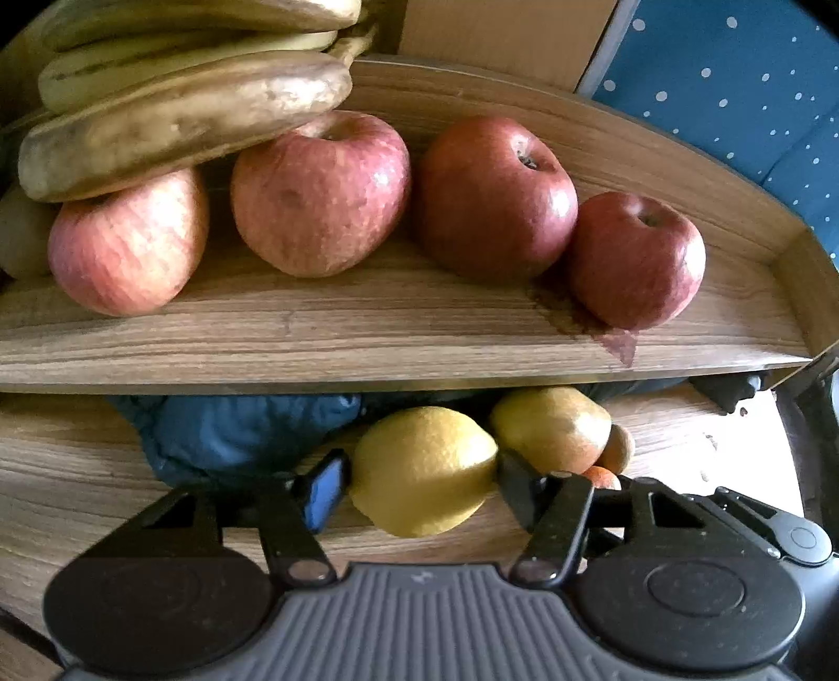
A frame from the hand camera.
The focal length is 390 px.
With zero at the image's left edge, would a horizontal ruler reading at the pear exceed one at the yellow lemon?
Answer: yes
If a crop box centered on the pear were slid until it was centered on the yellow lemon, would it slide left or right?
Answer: left
